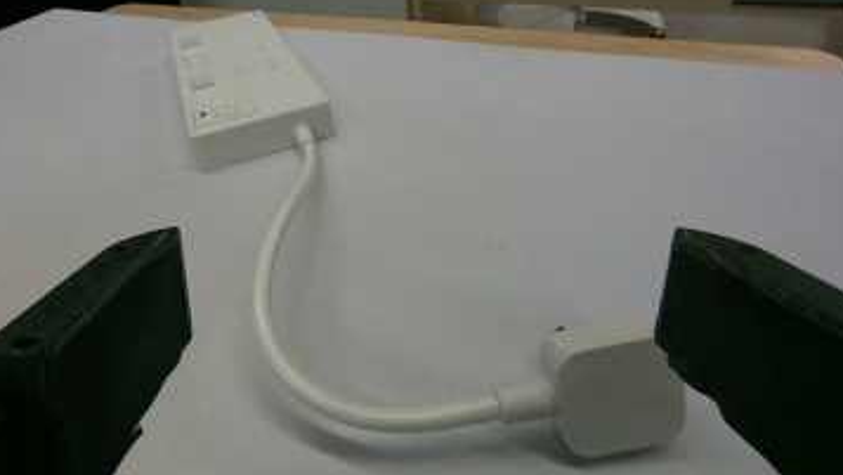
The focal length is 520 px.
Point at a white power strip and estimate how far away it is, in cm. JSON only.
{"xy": [251, 93], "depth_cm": 33.0}
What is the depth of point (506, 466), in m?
0.158
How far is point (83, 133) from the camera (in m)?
0.362
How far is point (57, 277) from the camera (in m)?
0.245
